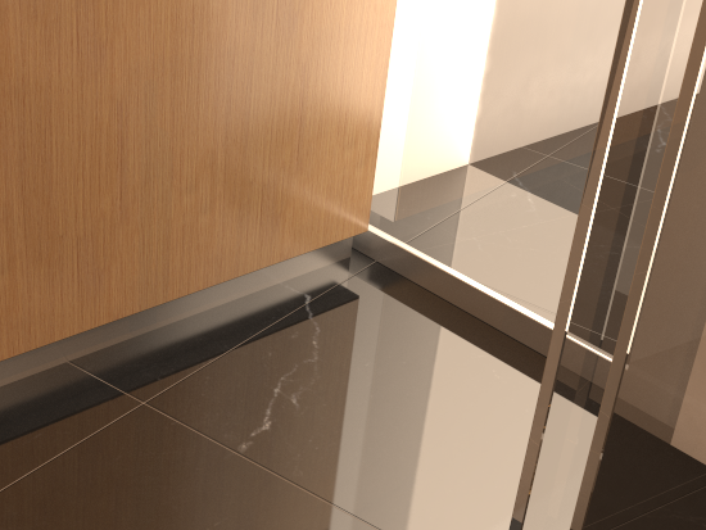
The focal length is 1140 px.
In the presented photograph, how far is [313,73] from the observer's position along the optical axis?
2643 mm

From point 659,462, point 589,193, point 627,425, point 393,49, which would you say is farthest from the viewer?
point 393,49

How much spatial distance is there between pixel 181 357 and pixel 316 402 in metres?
0.34

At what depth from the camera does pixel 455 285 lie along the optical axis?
9.61ft

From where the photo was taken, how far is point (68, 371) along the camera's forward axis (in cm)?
251

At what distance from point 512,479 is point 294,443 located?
18.0 inches

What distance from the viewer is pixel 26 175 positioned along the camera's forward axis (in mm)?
2193

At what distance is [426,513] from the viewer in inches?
87.4

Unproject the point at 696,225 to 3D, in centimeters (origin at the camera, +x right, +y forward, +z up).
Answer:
(43, 143, 5)

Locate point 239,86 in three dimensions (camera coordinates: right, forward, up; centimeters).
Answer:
(-25, 249, 39)

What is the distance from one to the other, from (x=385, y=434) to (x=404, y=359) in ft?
0.99

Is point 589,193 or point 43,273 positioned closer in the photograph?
point 589,193

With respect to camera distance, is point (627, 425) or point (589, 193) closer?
point (589, 193)

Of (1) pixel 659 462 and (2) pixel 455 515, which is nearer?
(1) pixel 659 462

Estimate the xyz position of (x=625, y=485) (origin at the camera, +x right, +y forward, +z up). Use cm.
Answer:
(39, 163, -32)

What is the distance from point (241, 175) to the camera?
261cm

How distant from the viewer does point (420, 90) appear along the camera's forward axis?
2.84 metres

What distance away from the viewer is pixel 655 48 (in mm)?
1225

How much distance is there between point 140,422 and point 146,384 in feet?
0.46

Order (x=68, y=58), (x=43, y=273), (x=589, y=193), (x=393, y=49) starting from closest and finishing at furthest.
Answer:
(x=589, y=193) < (x=68, y=58) < (x=43, y=273) < (x=393, y=49)

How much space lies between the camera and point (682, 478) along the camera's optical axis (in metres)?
1.80

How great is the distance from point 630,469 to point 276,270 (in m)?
1.46

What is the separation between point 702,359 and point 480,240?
1.22 meters
